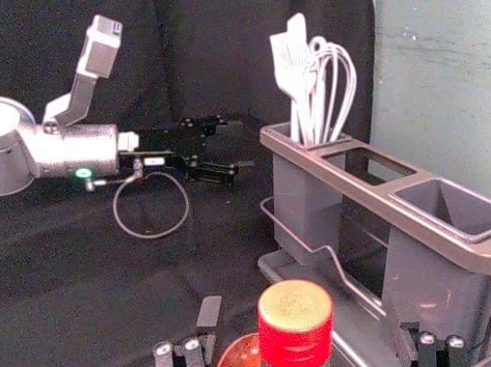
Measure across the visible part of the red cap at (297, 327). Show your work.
True span ≈ 2.8 cm
Endpoints: (258, 327), (332, 327)
Span in pixels = 332 - 258 = 74 px
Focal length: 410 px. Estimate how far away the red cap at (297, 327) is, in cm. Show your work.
Depth = focal length × true span / span in pixels = 410 × 2.8 / 74 = 15.5 cm
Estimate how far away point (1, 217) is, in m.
0.548
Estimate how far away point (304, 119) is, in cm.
36.3
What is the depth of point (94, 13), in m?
0.771
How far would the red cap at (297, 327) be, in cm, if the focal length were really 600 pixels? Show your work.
Depth = focal length × true span / span in pixels = 600 × 2.8 / 74 = 22.7 cm
